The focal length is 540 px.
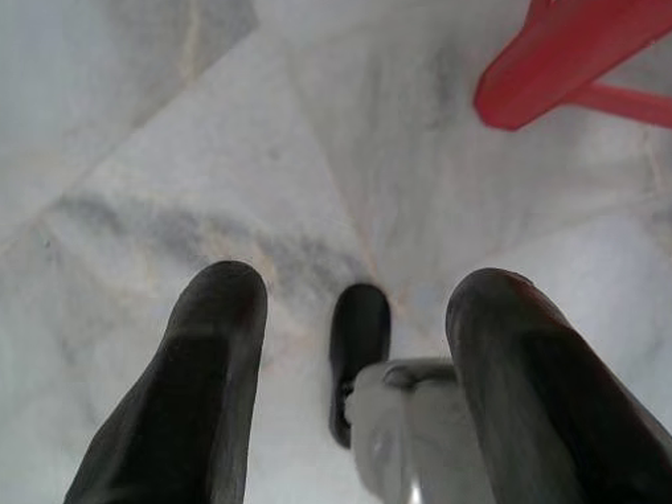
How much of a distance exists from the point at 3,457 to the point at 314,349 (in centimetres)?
42.5

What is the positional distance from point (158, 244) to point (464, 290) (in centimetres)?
58.0

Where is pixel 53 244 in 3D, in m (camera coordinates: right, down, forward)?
(-0.362, -0.010, 0.677)

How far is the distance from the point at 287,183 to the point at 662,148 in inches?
18.57

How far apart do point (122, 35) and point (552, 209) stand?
58.4cm

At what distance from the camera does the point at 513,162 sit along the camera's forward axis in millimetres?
684

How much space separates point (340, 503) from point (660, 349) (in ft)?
1.473

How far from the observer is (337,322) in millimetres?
656

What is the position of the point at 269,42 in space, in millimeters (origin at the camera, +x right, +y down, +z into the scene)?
(-85, -262, 683)

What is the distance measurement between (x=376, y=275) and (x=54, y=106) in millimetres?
461

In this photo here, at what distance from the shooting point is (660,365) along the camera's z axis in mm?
687

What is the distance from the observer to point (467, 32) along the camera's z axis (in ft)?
2.251

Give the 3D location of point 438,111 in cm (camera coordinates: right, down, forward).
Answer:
(12.7, -17.5, 68.3)

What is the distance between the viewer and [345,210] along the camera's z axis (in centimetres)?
67.7

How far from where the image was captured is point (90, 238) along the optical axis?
677 millimetres

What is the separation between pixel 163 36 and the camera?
0.683 m

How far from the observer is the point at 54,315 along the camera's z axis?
67.6 cm

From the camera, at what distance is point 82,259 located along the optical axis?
67.7 centimetres
